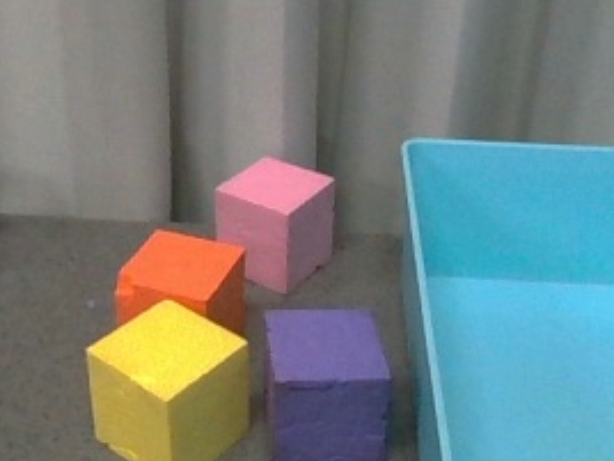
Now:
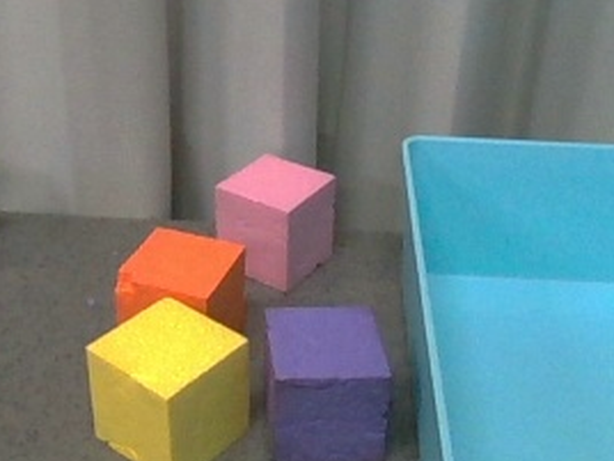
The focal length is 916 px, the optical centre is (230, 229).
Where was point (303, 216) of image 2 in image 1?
[302, 219]
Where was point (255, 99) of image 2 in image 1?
[255, 102]
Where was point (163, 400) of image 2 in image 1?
[163, 402]
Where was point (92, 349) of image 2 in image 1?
[92, 351]
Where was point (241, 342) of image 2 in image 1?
[241, 345]
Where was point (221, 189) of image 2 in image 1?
[220, 191]
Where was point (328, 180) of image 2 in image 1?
[328, 182]
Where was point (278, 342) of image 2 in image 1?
[277, 345]
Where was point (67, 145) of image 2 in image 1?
[67, 148]
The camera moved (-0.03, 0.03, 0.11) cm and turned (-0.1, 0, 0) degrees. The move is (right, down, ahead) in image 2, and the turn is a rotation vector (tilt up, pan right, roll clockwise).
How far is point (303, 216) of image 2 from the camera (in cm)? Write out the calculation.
Match in image 1: (302, 219)
Lens distortion: small
Corrected for the turn = (302, 219) rotated by (0.1, 0, 0) degrees = (302, 217)
Shift in x = 302 − 303 = -1 px, too small to triangulate
Estimated depth ≈ 61.0 cm
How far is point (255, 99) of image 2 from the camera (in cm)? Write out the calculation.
Match in image 1: (255, 102)
Lens distortion: small
Corrected for the turn = (255, 102) rotated by (0.1, 0, 0) degrees = (255, 100)
Shift in y = 100 − 99 = 1 px, too small to triangulate
Estimated depth ≈ 65.1 cm
